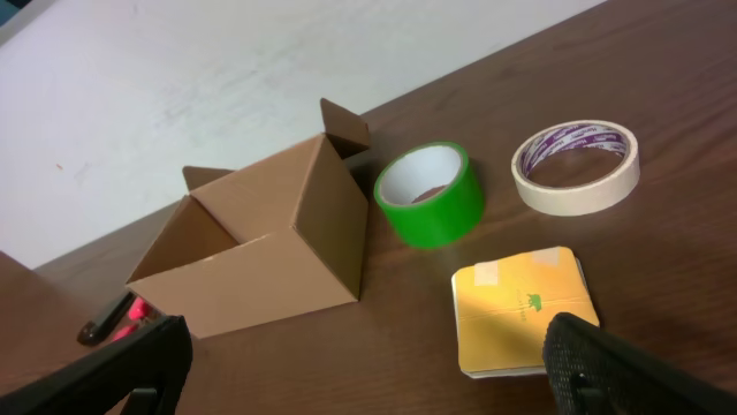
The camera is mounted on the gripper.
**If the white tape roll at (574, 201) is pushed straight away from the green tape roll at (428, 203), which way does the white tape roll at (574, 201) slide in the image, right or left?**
right

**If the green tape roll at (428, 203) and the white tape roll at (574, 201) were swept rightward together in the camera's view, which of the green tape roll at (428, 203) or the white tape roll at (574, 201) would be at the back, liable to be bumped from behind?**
the green tape roll

